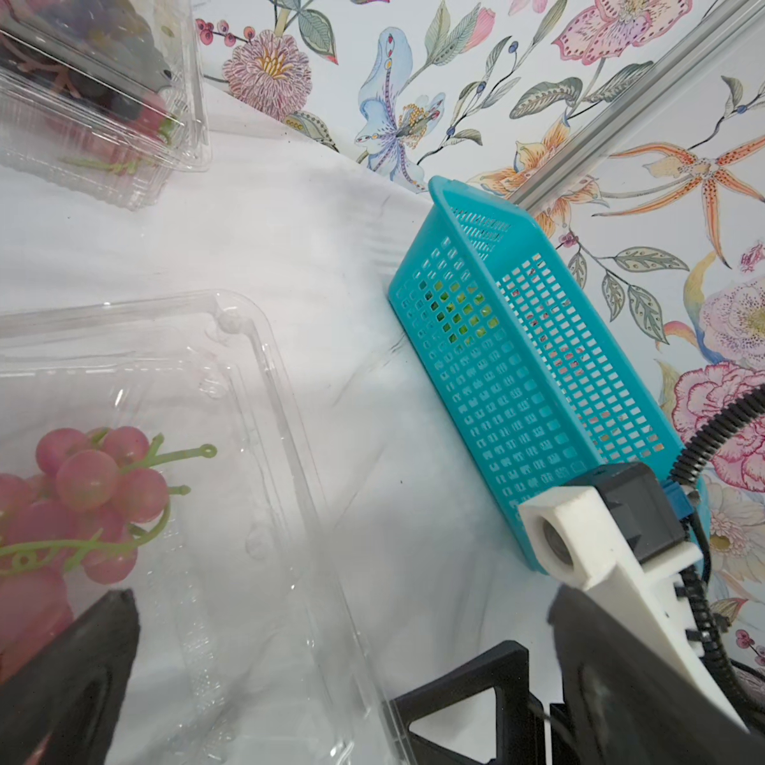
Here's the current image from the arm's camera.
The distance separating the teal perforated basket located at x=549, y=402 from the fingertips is 10.2 in.
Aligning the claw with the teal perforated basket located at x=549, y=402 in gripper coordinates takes 5.8 in right and 2.7 in down.
